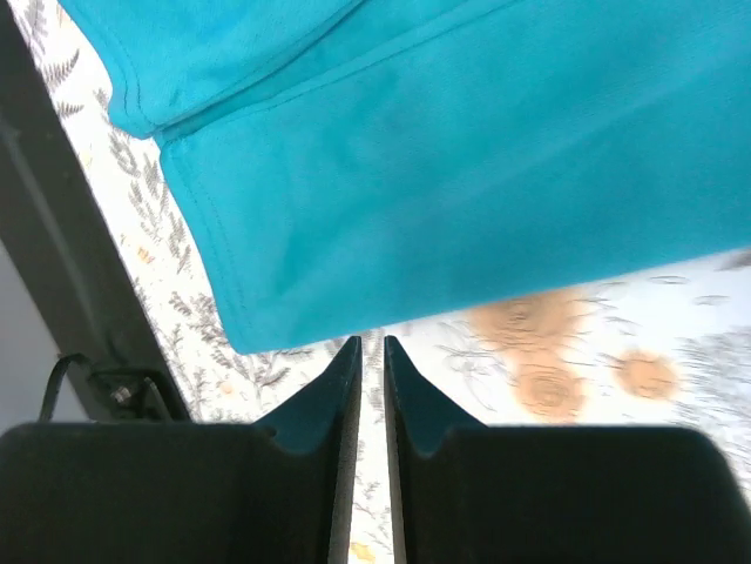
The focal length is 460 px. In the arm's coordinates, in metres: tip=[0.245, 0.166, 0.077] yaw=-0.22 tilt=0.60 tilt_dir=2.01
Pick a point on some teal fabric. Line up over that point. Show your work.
Teal fabric: at (379, 161)
Spot straight below the gripper: (427, 280)
Offset right in the picture ~ -0.022 m
Offset up in the picture ~ 0.049 m
Picture right, in the arm's axes = (cos(yaw), sin(yaw)) = (cos(-0.22), sin(-0.22)) = (0.976, -0.218)
Picture up, in the arm's axes = (-sin(yaw), cos(yaw)) = (0.218, 0.976)
Move = offset right * picture right + offset up * picture up = -0.022 * (0.976, -0.218) + 0.049 * (0.218, 0.976) = (-0.011, 0.053) m
Target = tip + move = (0.245, 0.166) + (-0.011, 0.053) = (0.234, 0.219) m
Distance to move = sqrt((-0.011)**2 + 0.053**2) = 0.054 m
Already lined up (within 0.02 m)? 0.054 >= 0.02, so no
